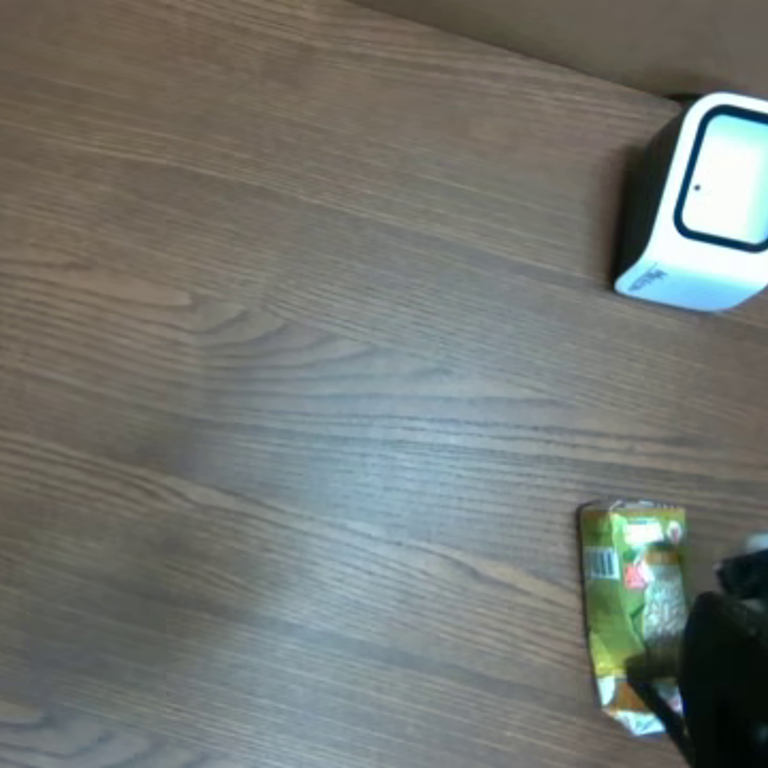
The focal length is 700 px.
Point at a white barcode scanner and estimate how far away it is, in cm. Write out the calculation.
Location: (717, 178)
Edges: (686, 308), (739, 97)
Apparent size = sqrt((739 - 686)^2 + (308 - 97)^2) = 218 px
Real size: about 13.8 cm
Distance = focal length * real size / apparent size = 700 * 13.8 / 218 = 44.3 cm
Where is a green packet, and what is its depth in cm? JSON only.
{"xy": [632, 530], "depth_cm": 44.3}
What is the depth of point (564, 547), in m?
0.472
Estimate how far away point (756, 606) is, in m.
0.349
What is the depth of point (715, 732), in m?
0.084
